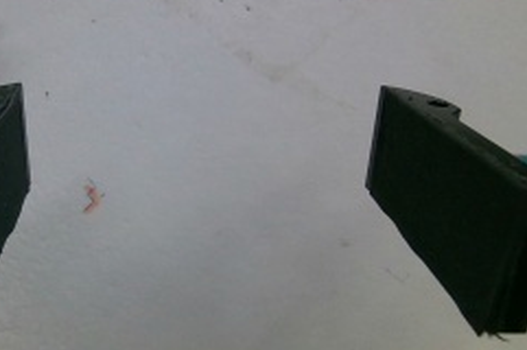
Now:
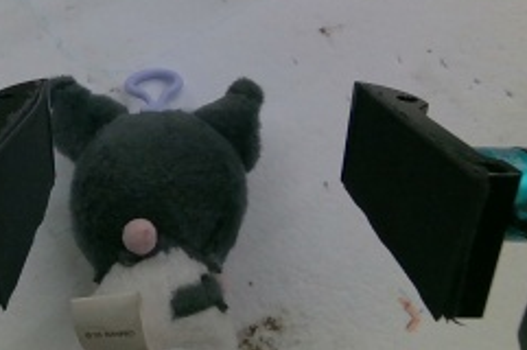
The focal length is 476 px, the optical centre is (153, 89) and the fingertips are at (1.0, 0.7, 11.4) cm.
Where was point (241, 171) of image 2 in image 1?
out of view
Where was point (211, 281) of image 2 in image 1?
out of view
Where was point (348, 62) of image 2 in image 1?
out of view
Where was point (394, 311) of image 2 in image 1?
[77, 197]
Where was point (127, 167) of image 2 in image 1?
out of view
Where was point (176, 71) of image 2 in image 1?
out of view
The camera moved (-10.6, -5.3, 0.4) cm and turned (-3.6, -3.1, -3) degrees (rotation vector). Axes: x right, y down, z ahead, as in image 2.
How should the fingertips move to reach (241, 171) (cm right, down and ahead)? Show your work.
In image 1: out of view, so can't triangulate
Depth ≈ 16.4 cm
Right of the camera = (x - centre x) × depth / focal length = (241 - 153) × 16.4 / 476 = 3.0 cm
Down from the camera = (y - centre y) × depth / focal length = (171 - 89) × 16.4 / 476 = 2.8 cm
Offset = (right, down, depth) - fingertips = (3.0, 2.8, 16.4) - (1.0, 0.7, 11.4) = (2.0, 2.1, 5.0) cm
Is that point where the fingertips would close? no
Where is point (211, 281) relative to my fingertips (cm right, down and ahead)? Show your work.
In image 1: out of view, so can't triangulate
Depth ≈ 13.4 cm
Right of the camera = (x - centre x) × depth / focal length = (211 - 153) × 13.4 / 476 = 1.6 cm
Down from the camera = (y - centre y) × depth / focal length = (281 - 89) × 13.4 / 476 = 5.4 cm
Offset = (right, down, depth) - fingertips = (1.6, 5.4, 13.4) - (1.0, 0.7, 11.4) = (0.6, 4.7, 2.0) cm
Is that point where the fingertips would close? no
